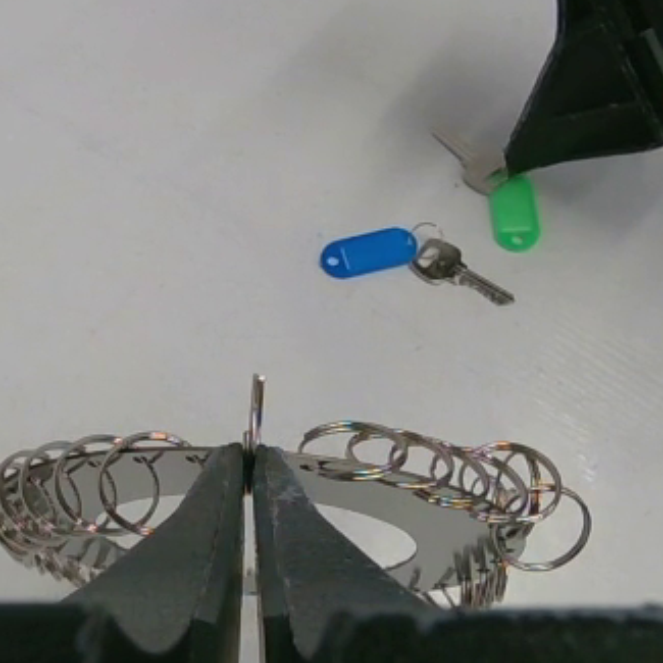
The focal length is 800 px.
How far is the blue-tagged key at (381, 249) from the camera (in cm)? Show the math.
Physical span ≈ 4.9 cm
Endpoints: (320, 263), (416, 242)
Span in the image = √((416 − 320)² + (263 − 242)²) = 98 px
Distance = focal length × physical span / span in the image = 800 × 4.9 / 98 = 40.0 cm
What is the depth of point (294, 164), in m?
0.43
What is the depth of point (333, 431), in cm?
35.6
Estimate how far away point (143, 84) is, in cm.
46.5
